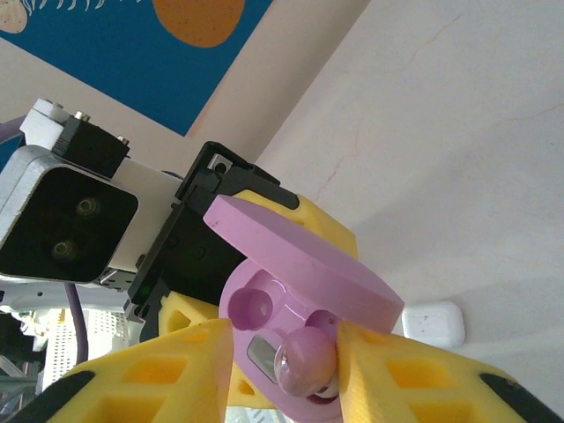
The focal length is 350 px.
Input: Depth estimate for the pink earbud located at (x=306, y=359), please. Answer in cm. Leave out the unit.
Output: 8.3
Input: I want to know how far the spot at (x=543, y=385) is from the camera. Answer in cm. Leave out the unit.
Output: 28.4
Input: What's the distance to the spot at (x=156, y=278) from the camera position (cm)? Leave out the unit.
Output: 15.4
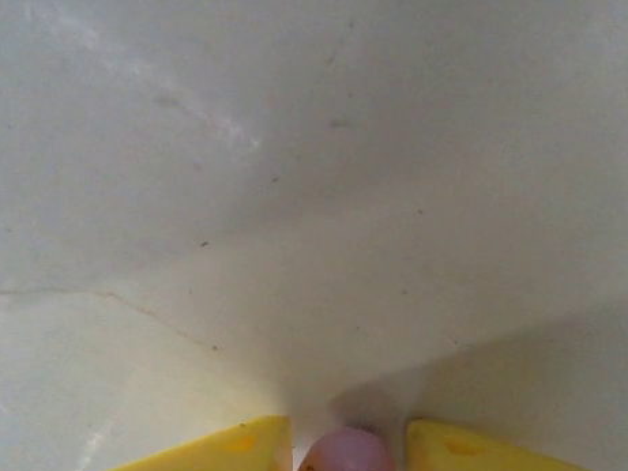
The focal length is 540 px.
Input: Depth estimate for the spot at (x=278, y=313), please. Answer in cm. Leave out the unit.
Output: 8.0
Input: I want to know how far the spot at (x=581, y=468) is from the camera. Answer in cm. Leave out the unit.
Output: 6.7
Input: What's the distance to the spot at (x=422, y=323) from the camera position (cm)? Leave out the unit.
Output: 7.6
